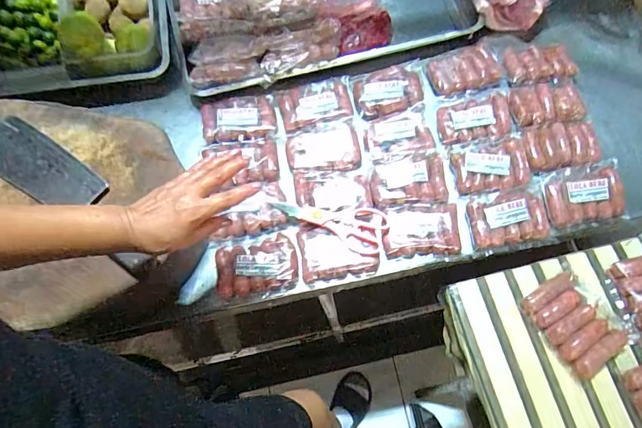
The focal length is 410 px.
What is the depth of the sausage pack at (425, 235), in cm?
68.7
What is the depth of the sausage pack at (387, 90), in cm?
76.3
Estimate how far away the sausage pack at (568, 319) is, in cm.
58.0
